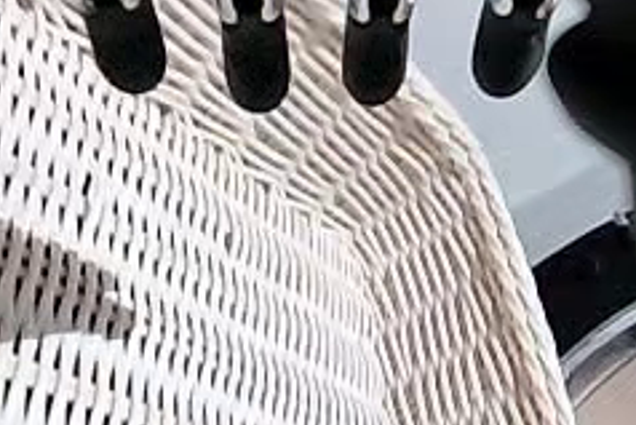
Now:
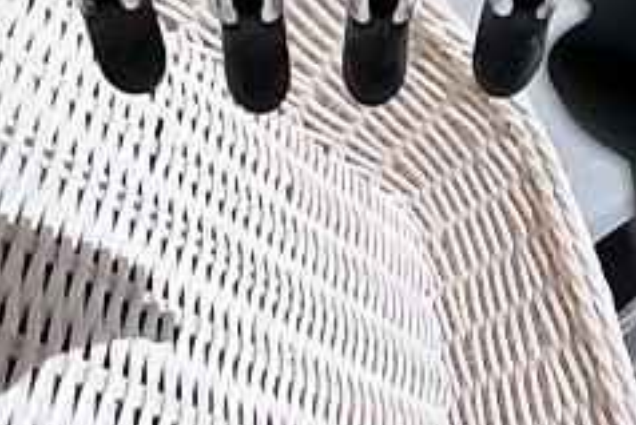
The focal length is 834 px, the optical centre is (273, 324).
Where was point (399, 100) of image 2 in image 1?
[341, 136]
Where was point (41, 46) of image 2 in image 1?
out of view
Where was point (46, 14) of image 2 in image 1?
out of view
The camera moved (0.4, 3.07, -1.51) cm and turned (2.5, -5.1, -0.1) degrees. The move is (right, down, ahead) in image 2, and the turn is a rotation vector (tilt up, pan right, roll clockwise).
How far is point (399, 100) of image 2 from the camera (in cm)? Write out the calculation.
In image 1: (341, 136)
Lens distortion: small
With the camera's turn undone = (341, 136) rotated by (-2.5, 5.1, 0.1) degrees = (416, 172)
Shift in y = 172 − 100 = 72 px
Pixels from centre = 172 − 324 = -152 px
Depth = (focal length × move down − pixels from centre × move ahead) / shift = (834 × 3.07 − (-152) × (-1.51)) / 72 = (2560.38 − 229.52) / 72 = 2330.86 / 72 = 32.4 cm
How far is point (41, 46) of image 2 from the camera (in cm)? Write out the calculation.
In image 1: out of view, so can't triangulate
Depth ≈ 22.6 cm
